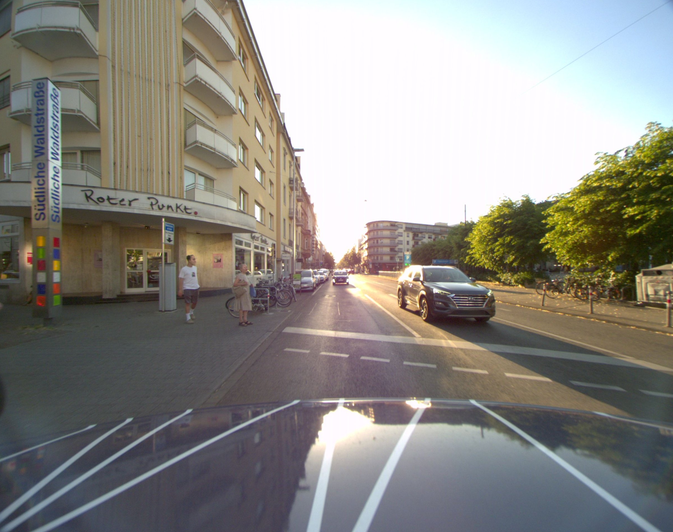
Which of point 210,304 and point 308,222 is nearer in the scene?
point 210,304

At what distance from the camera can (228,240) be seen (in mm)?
15072

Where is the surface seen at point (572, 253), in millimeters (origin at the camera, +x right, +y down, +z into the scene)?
(12650, -677, 13287)

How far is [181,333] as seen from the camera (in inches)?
255

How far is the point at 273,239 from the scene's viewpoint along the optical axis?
2475 cm

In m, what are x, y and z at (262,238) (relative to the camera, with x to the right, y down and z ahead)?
(-6.04, -2.27, 21.16)

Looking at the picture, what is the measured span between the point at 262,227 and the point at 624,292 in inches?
860

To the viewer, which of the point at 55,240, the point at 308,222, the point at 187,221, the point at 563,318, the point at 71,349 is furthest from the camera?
the point at 308,222

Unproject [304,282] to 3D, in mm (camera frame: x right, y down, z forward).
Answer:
(-2132, 1161, 17391)

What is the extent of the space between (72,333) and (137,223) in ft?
21.1

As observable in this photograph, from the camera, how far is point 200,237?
15009 mm

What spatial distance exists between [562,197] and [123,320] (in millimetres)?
21259

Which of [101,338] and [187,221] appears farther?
[187,221]

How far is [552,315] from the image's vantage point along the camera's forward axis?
9.46 metres

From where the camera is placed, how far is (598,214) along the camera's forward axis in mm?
11953

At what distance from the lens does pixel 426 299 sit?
23.4 feet

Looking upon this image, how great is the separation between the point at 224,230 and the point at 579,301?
58.9 ft

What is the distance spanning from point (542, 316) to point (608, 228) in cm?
663

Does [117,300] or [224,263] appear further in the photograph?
[224,263]

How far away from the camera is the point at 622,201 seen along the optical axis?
10.7 m

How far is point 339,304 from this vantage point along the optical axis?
11686 mm

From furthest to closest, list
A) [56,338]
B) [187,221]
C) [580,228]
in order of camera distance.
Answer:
[580,228], [187,221], [56,338]

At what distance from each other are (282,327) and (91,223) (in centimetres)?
1042
